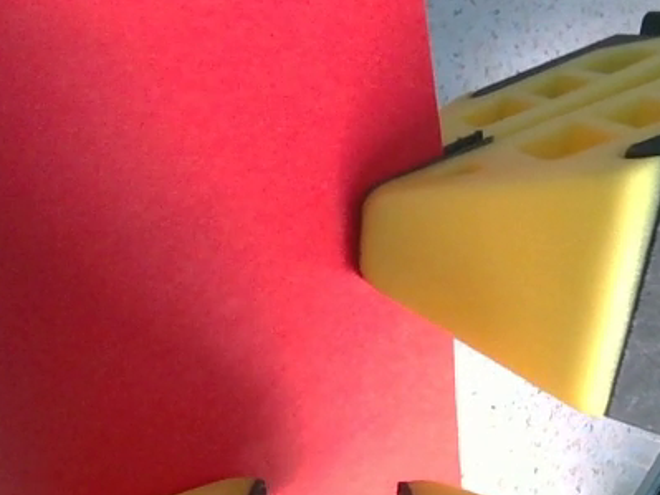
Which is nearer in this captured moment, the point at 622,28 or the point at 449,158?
the point at 449,158

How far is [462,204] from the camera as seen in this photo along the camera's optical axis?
0.085 metres

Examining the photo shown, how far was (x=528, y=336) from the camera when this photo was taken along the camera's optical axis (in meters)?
0.085

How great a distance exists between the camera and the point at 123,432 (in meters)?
0.095

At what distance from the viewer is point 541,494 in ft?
0.931

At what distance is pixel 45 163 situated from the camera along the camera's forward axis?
84mm

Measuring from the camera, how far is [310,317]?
0.331 ft

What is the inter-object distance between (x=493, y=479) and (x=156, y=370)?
189mm

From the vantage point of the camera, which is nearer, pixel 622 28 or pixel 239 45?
pixel 239 45

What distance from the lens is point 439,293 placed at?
0.091 meters

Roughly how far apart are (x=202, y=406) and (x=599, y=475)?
31.2 centimetres

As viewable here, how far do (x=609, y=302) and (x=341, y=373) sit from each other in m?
0.044

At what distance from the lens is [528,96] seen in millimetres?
110

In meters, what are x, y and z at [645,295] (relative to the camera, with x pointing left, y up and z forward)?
(-0.039, -0.006, 0.080)

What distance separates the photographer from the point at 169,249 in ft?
0.301

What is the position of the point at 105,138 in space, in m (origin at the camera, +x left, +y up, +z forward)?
(0.029, 0.014, 0.084)

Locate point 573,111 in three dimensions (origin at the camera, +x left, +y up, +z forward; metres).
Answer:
(-0.038, 0.021, 0.101)

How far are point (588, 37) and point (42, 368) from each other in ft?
0.852
